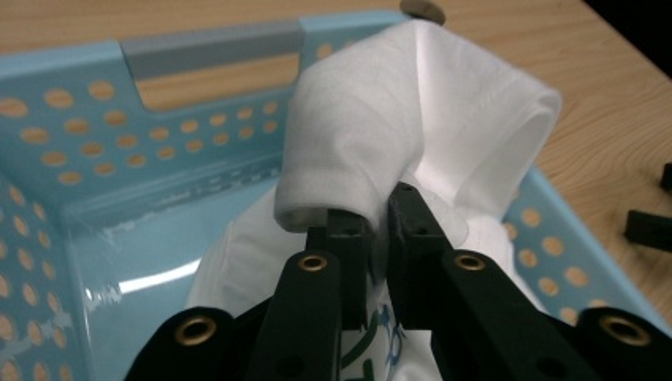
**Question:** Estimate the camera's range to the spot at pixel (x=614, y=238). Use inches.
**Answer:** 10.1

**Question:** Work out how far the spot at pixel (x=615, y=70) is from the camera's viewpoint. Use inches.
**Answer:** 14.7

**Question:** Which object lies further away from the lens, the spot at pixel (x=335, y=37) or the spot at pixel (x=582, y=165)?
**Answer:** spot at pixel (x=582, y=165)

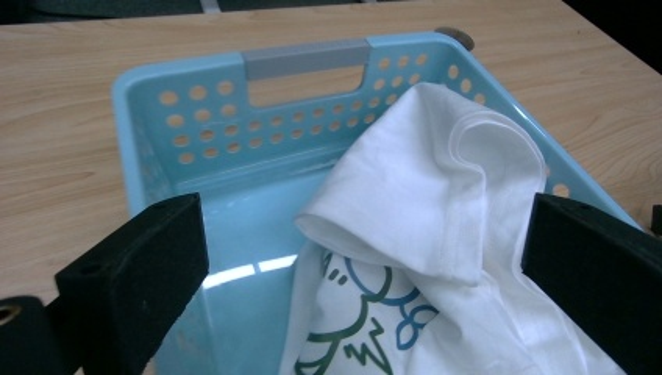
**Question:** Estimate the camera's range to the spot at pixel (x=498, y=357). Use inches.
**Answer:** 6.2

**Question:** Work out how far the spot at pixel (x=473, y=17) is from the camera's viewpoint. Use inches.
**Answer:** 16.9

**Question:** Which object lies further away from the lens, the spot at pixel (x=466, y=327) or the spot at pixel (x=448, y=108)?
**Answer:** spot at pixel (x=448, y=108)

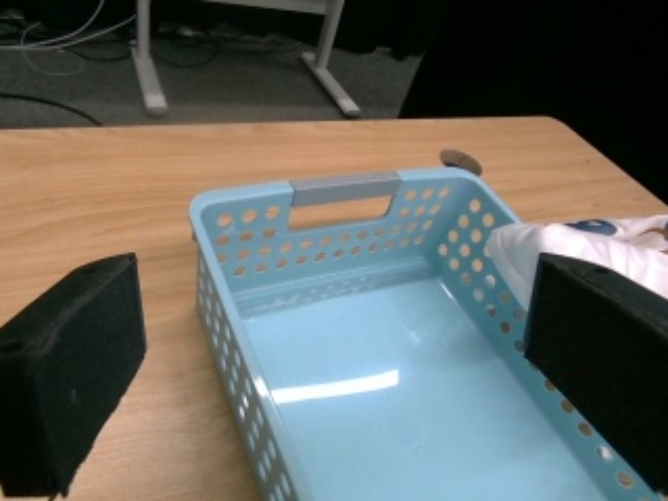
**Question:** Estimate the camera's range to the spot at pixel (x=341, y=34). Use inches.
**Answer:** 85.7

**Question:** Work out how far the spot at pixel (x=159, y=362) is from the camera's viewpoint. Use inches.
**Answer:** 10.1

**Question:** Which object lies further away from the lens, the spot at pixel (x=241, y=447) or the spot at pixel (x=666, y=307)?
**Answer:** spot at pixel (x=241, y=447)

